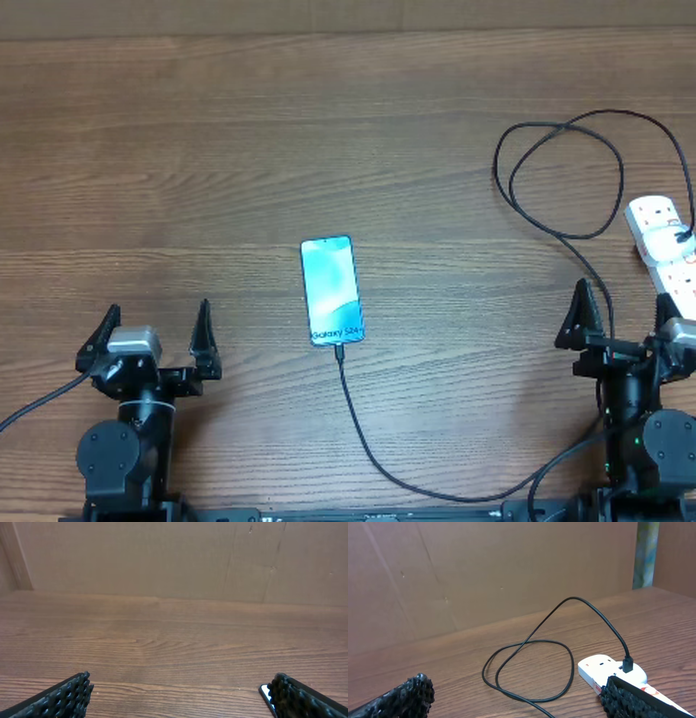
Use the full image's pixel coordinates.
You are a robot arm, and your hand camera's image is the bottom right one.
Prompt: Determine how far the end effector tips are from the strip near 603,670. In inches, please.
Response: 10.2 inches

